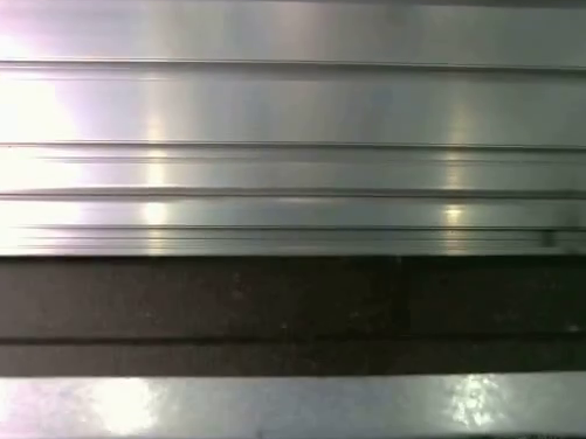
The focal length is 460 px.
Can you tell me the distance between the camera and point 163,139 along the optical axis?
0.740 ft

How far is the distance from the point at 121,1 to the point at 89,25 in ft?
0.06

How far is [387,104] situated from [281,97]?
52 mm

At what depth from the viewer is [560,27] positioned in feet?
0.76

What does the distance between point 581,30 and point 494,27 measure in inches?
1.75

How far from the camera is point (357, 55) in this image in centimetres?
23.1

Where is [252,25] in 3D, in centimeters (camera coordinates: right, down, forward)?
(-2.0, -9.5, 23.1)

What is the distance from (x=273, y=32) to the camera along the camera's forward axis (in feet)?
0.76

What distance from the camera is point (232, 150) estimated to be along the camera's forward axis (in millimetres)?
226

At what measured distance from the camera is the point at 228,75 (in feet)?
0.75

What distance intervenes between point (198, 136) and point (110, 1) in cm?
8.0

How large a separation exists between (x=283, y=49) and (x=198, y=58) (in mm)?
42

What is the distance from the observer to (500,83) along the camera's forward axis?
22.9cm

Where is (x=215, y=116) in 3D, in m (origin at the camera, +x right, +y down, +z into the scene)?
(-0.037, -0.050, 0.226)

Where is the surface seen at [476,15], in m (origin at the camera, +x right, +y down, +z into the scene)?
(0.092, -0.102, 0.233)

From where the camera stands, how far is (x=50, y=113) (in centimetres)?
22.5

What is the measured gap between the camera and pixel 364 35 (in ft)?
0.76

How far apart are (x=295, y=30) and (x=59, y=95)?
11.9 centimetres
